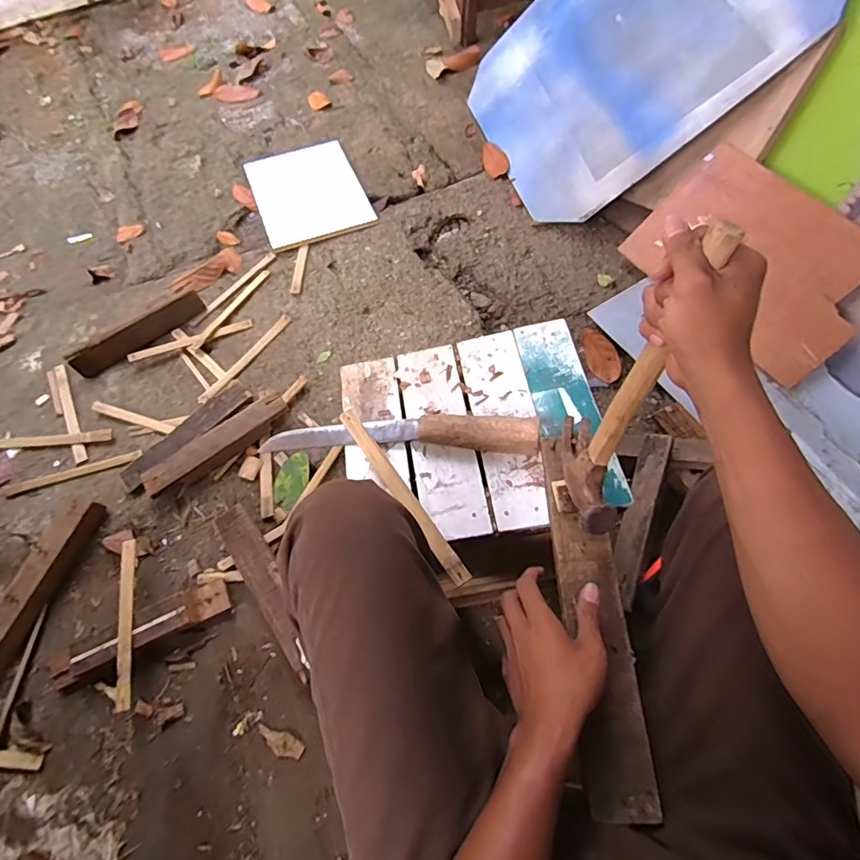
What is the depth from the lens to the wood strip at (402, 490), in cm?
63.2
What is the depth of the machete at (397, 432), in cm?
66.9
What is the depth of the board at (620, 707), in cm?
52.3
